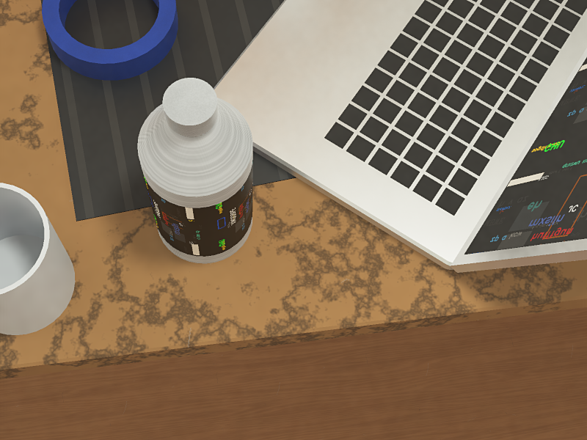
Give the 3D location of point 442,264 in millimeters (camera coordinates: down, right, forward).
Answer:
(32, 106, 644)

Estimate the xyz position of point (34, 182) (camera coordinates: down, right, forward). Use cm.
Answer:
(-2.7, -18.9, 66.2)

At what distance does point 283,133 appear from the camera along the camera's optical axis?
2.202ft

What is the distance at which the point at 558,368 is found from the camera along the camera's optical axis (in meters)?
1.39

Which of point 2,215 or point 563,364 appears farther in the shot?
point 563,364

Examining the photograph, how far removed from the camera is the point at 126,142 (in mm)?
676

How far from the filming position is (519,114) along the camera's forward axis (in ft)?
2.25

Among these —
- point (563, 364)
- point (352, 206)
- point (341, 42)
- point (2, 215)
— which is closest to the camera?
point (2, 215)

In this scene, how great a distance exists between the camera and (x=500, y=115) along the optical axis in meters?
0.68

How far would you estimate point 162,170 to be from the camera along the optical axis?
528 millimetres

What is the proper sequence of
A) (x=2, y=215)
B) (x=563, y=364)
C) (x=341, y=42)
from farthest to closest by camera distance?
(x=563, y=364) > (x=341, y=42) > (x=2, y=215)

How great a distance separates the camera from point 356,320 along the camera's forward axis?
2.077 ft

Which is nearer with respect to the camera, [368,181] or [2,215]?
[2,215]

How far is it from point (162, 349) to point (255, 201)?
12.7cm

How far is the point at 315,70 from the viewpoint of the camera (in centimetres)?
69.3

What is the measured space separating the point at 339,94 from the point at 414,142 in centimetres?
6.8

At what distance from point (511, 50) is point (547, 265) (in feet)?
0.57

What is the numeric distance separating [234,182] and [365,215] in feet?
0.48

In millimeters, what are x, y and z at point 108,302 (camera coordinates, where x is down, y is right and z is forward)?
(57, -129, 630)

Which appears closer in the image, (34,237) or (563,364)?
(34,237)

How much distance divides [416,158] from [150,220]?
0.20m

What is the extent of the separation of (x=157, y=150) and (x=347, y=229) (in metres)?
0.18

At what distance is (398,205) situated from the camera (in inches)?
25.72
